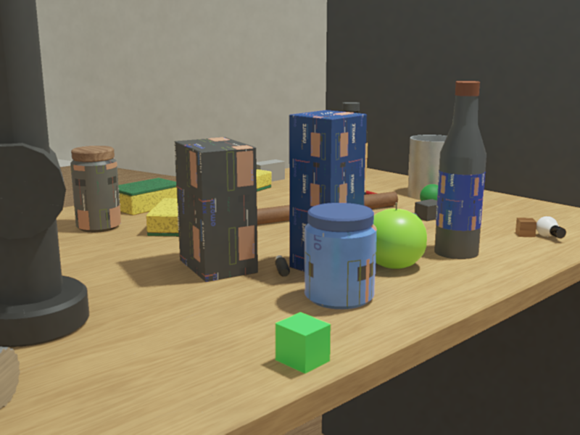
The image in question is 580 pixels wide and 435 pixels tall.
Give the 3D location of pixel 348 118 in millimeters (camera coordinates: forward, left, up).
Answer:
(791, -69, 117)

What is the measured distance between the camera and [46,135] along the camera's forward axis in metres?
0.650

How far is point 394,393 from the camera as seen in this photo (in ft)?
5.152

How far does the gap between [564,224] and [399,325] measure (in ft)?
1.629

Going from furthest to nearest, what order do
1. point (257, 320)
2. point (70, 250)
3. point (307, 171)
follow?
1. point (70, 250)
2. point (307, 171)
3. point (257, 320)

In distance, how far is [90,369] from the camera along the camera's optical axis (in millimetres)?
603

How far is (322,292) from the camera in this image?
728 mm

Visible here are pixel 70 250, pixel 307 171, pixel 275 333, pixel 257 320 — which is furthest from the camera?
pixel 70 250

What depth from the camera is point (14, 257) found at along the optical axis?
64.4cm

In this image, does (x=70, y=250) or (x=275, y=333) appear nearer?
(x=275, y=333)

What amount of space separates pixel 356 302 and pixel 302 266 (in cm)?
13.6

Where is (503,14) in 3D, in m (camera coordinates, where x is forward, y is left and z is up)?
(1.199, -0.382, 0.364)

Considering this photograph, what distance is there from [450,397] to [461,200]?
0.715 metres

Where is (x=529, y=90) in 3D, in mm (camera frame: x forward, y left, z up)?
(1188, -425, 225)

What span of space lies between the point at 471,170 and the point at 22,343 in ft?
1.861

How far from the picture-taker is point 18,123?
0.617 meters

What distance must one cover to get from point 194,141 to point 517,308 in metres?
0.444

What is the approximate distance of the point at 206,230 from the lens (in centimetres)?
79.8

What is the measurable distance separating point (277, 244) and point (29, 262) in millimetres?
389

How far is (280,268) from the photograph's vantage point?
827mm

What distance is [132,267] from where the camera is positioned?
86.6 centimetres

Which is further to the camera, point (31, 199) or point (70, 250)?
point (70, 250)
